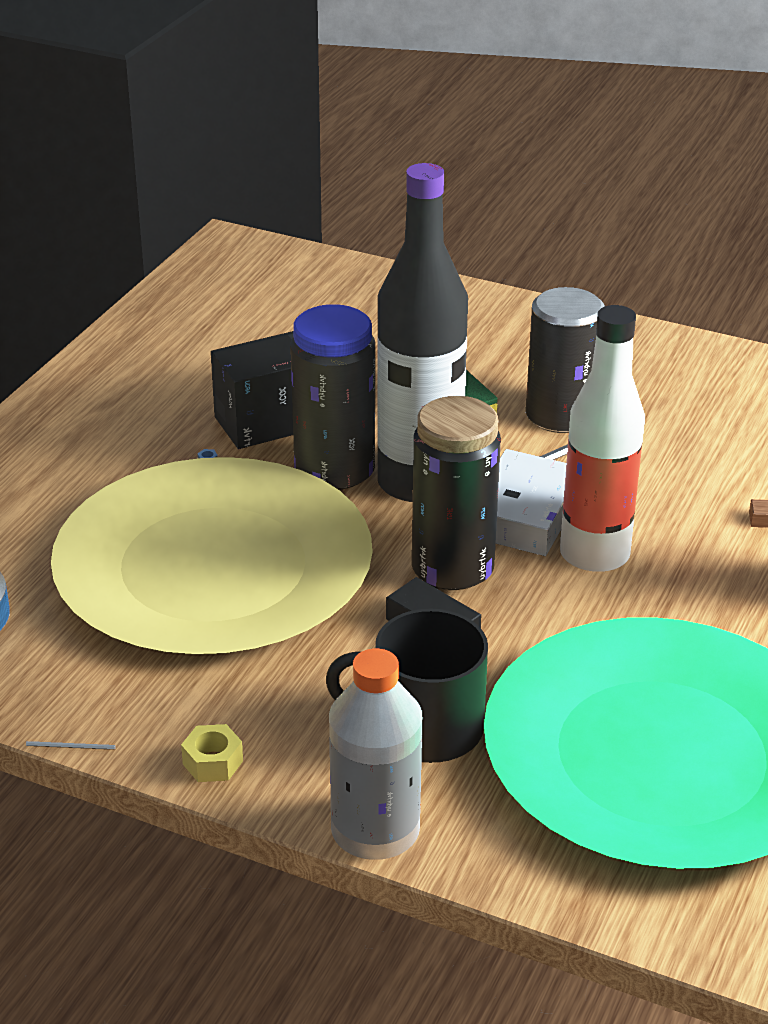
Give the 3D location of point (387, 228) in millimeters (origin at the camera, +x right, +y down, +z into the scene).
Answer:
(7, -585, 3772)

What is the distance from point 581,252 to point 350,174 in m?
0.59

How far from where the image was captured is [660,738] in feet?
4.48

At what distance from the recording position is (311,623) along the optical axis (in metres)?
1.45

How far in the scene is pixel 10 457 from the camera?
166.5cm

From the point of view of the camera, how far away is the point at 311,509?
1.58 meters

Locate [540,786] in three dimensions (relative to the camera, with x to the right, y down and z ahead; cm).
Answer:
(11.2, 19.7, 131.3)

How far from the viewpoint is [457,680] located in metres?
1.31

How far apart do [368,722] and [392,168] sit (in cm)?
292.6

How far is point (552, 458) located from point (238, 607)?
34.5cm

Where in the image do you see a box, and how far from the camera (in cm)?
[529,501], 156.4 cm

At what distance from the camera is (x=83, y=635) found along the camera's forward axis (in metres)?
1.47

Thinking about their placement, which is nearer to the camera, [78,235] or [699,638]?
[699,638]

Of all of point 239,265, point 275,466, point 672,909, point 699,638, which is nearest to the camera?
point 672,909

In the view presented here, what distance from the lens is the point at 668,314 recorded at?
3496mm

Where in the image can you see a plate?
(639, 740)

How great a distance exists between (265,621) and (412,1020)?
883 millimetres

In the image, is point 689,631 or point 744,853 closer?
point 744,853

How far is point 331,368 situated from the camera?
5.063 feet
